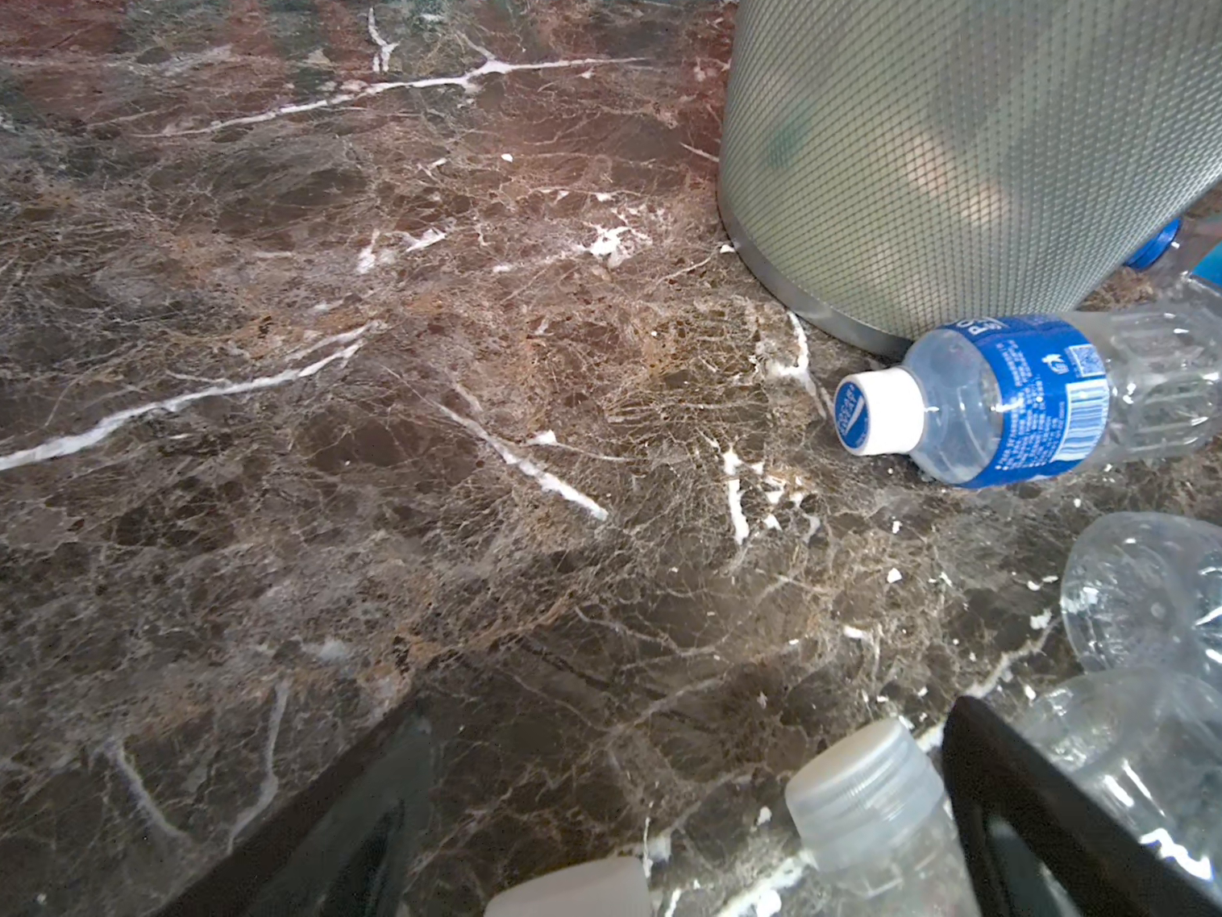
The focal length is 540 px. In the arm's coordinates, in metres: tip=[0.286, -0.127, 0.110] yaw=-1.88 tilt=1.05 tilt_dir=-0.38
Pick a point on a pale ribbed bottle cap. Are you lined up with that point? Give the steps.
Pale ribbed bottle cap: at (868, 790)
Going straight down, the gripper lands at: (639, 762)
Gap right in the picture ~ 0.054 m
Gap up in the picture ~ -0.008 m
Picture right, in the arm's axes = (cos(yaw), sin(yaw)) = (cos(-1.88), sin(-1.88)) = (-0.304, -0.953)
Picture up, in the arm's axes = (-sin(yaw), cos(yaw)) = (0.953, -0.304)
Move = gap right * picture right + gap up * picture up = 0.054 * (-0.304, -0.953) + (-0.008) * (0.953, -0.304) = (-0.024, -0.049) m
Goal = tip + move = (0.286, -0.127) + (-0.024, -0.049) = (0.262, -0.176) m
Distance to move = sqrt((-0.024)**2 + (-0.049)**2) = 0.055 m
Lined up (within 0.02 m)? 0.055 >= 0.02, so no
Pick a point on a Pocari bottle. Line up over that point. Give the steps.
Pocari bottle: at (1018, 398)
Going straight down, the gripper lands at: (639, 762)
Gap right in the picture ~ 0.126 m
Gap up in the picture ~ 0.101 m
Picture right, in the arm's axes = (cos(yaw), sin(yaw)) = (cos(-1.88), sin(-1.88)) = (-0.304, -0.953)
Picture up, in the arm's axes = (-sin(yaw), cos(yaw)) = (0.953, -0.304)
Move = gap right * picture right + gap up * picture up = 0.126 * (-0.304, -0.953) + 0.101 * (0.953, -0.304) = (0.058, -0.151) m
Goal = tip + move = (0.286, -0.127) + (0.058, -0.151) = (0.344, -0.278) m
Distance to move = sqrt(0.058**2 + (-0.151)**2) = 0.162 m
Lined up before the move (within 0.02 m)? 0.162 >= 0.02, so no
